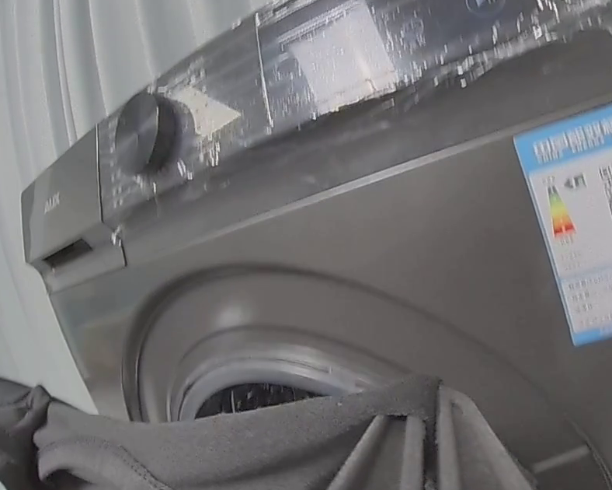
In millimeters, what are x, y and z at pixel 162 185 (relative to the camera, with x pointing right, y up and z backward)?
(-99, 38, -278)

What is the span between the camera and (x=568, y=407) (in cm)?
18.2

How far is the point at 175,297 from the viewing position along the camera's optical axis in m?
0.333

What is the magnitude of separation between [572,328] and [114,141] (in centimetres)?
34.4

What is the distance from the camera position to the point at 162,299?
0.341 m

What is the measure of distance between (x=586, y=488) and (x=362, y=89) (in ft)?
0.884

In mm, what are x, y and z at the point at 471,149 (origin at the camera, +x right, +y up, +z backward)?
(76, 44, -173)

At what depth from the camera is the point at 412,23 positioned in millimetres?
167

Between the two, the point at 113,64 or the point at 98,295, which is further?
the point at 113,64

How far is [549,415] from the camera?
19.3 centimetres

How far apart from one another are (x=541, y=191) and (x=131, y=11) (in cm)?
118.8

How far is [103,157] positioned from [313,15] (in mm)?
219

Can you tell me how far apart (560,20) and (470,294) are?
13.8 centimetres

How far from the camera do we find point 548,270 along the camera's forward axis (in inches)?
6.64

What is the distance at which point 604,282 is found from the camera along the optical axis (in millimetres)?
155

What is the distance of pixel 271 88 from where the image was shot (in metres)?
0.218

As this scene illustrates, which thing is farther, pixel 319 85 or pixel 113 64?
pixel 113 64

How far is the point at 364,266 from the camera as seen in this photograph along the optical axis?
220 millimetres

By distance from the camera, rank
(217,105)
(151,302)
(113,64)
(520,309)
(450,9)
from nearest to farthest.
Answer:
(450,9) → (520,309) → (217,105) → (151,302) → (113,64)

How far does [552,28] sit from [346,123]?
0.357ft

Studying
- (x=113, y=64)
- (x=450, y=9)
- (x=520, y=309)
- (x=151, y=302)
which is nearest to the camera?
(x=450, y=9)

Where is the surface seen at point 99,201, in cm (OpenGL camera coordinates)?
(-17.2, 3.1, -33.0)

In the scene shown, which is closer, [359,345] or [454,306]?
[454,306]
